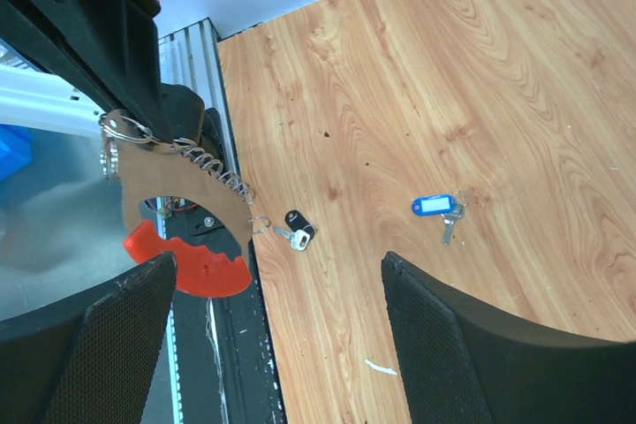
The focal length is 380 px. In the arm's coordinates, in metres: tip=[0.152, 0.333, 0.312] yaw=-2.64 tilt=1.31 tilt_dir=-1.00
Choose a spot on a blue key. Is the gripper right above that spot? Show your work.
Blue key: at (430, 205)
Going straight down, the gripper lands at: (358, 338)
Error right in the picture ≈ 0.094 m
Error up in the picture ≈ 0.144 m
Picture right, in the arm's axes = (cos(yaw), sin(yaw)) = (cos(-2.64), sin(-2.64)) = (-0.877, -0.481)
Picture up, in the arm's axes = (-sin(yaw), cos(yaw)) = (0.481, -0.877)
Move = error right × picture right + error up × picture up = 0.094 × (-0.877, -0.481) + 0.144 × (0.481, -0.877) = (-0.013, -0.172) m
New position = tip + move = (0.152, 0.333) + (-0.013, -0.172) = (0.139, 0.161) m
Distance to move = √((-0.013)² + (-0.172)²) = 0.172 m
Lined up (within 0.02 m)? 0.172 ≥ 0.02, so no
